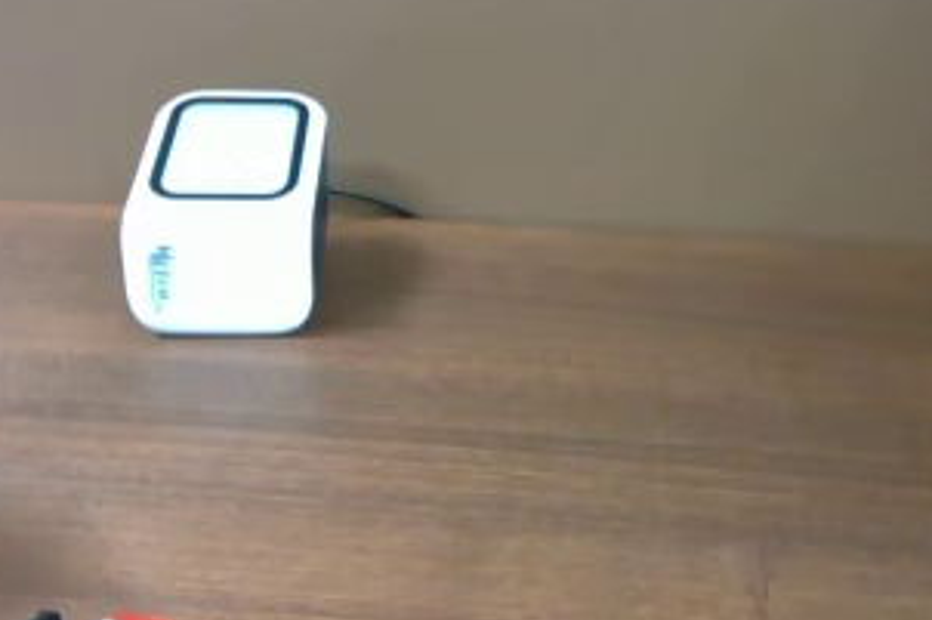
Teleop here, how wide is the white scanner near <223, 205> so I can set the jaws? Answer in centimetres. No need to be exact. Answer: 9 centimetres
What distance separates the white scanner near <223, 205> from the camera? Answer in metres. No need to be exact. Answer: 0.48 metres
